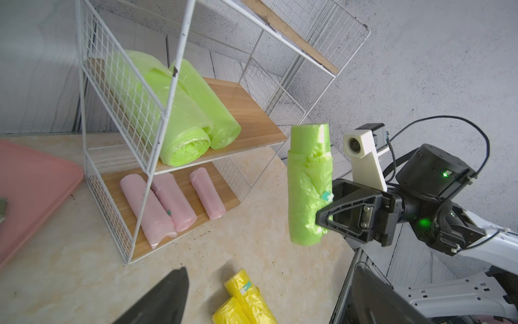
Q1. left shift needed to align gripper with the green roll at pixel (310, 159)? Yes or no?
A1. no

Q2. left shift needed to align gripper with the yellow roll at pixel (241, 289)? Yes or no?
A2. yes

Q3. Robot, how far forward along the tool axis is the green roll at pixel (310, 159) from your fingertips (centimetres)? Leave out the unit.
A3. 11

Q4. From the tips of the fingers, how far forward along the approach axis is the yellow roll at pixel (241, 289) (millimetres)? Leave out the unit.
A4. 162

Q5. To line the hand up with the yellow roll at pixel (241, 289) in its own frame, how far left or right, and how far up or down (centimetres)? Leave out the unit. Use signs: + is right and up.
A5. -5, -27

